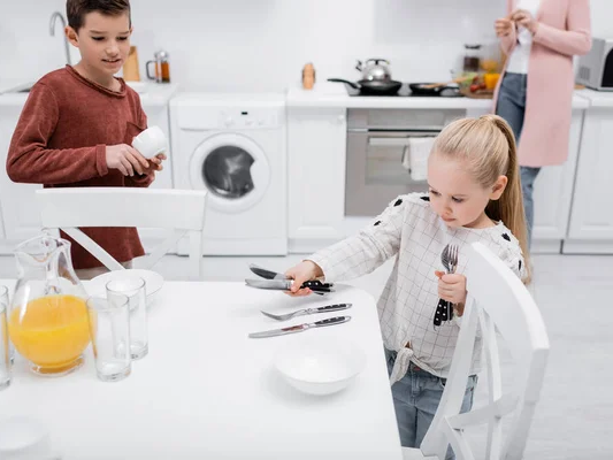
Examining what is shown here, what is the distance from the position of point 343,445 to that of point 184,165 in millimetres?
2496

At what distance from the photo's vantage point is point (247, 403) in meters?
0.95

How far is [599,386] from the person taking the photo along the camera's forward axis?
2.27m

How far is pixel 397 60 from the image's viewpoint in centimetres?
365

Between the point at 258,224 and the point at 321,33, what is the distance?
45.8 inches

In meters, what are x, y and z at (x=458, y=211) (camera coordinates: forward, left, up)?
(1.27, -0.30, 0.04)

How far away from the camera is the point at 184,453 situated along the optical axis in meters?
0.85

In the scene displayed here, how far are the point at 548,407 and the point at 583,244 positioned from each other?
159 cm

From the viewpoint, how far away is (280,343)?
1.12 metres

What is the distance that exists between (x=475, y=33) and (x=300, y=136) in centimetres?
122

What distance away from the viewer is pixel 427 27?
3588 millimetres

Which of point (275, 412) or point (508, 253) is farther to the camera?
point (508, 253)

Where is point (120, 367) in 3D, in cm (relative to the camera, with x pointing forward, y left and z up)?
(102, 29, -22)

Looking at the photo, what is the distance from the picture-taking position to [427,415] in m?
1.43

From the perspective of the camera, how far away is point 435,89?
3202 millimetres

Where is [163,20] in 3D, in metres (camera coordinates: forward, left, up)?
(3.57, 0.79, 1.16)

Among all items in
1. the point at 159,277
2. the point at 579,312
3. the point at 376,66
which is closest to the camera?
the point at 159,277

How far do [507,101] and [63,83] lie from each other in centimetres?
206

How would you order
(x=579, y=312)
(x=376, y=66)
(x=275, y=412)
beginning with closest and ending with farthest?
(x=275, y=412) < (x=579, y=312) < (x=376, y=66)

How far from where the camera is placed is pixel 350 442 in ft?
2.85

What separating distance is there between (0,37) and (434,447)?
3.42m
